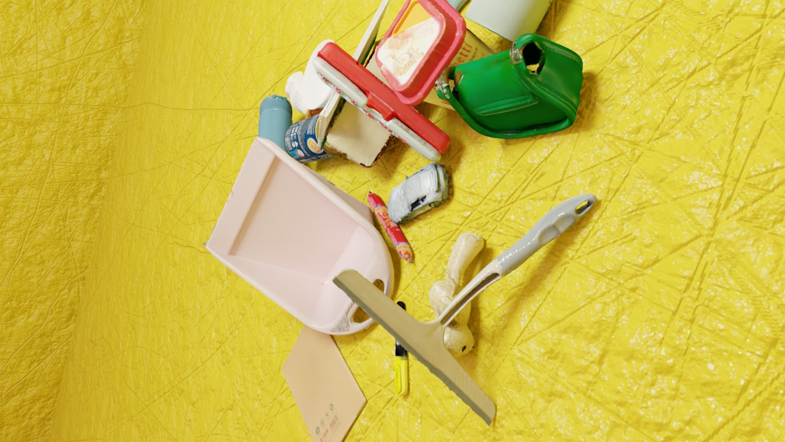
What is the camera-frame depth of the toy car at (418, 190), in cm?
76.4
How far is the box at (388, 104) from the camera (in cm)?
72.3
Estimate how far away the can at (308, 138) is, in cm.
95.6
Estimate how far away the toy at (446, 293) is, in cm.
66.3
